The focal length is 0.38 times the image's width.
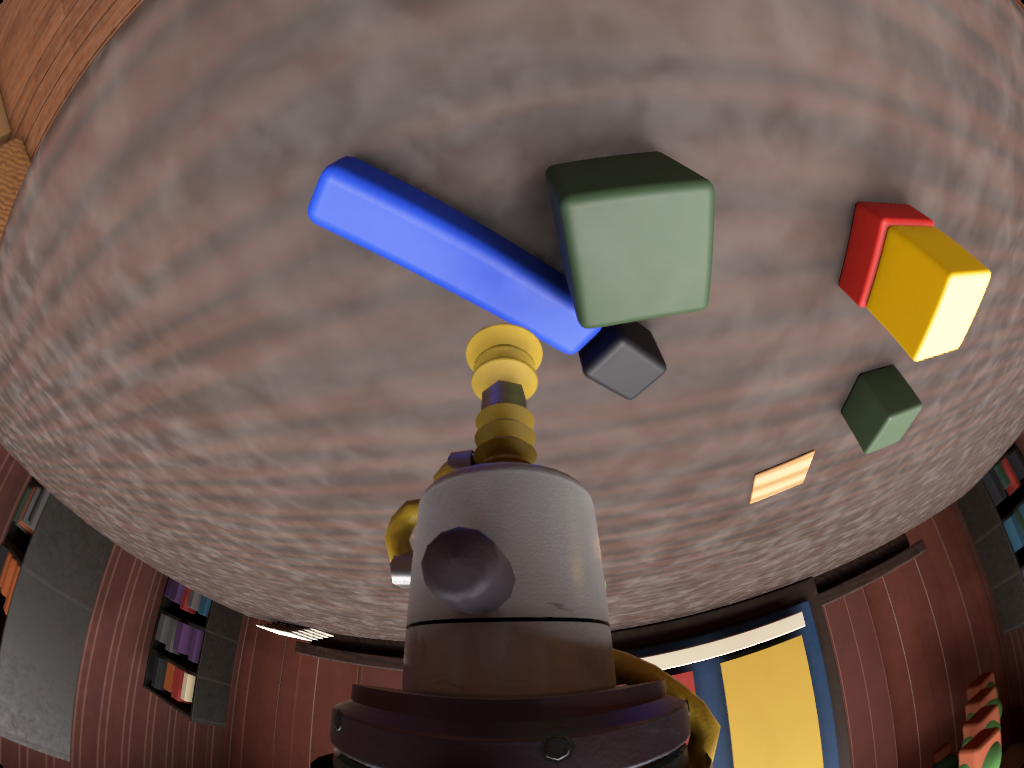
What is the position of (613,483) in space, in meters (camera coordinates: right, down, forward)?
(0.084, 0.082, 0.303)

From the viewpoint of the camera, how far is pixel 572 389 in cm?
22.4

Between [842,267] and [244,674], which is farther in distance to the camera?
[244,674]

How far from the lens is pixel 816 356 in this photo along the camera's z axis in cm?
20.7

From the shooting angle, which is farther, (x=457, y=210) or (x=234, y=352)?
(x=234, y=352)

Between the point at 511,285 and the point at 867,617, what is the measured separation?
3.857 meters

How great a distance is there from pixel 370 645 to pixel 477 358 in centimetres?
240.2

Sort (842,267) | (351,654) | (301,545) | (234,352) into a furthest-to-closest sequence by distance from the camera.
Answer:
(351,654)
(301,545)
(234,352)
(842,267)

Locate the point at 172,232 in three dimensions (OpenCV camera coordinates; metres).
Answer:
(-0.180, -0.080, 0.136)

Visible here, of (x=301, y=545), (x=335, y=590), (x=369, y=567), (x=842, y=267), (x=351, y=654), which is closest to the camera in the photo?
(x=842, y=267)

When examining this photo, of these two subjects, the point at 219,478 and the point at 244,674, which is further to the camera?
the point at 244,674

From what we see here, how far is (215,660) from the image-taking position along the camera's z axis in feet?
5.666

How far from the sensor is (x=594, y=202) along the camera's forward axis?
10.0 centimetres

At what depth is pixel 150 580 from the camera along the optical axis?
7.232 feet

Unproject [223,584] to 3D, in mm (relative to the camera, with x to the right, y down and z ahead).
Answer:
(-774, 538, 726)

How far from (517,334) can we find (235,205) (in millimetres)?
149

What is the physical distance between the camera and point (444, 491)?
0.071 metres

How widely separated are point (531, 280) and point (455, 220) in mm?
37

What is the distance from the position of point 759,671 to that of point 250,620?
202.22 inches

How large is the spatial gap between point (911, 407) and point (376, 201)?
368 millimetres

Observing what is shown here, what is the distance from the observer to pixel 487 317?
0.613ft

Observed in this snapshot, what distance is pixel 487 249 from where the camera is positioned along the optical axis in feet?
0.450

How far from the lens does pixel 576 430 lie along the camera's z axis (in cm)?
25.1
